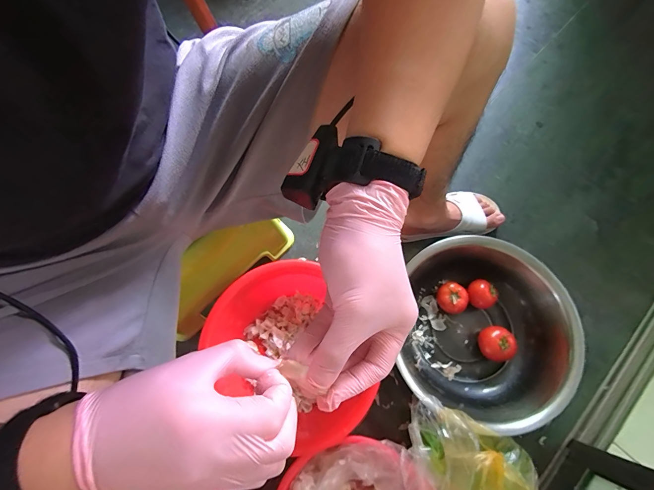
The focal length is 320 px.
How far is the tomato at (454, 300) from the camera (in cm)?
73.5
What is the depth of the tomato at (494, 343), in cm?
70.4
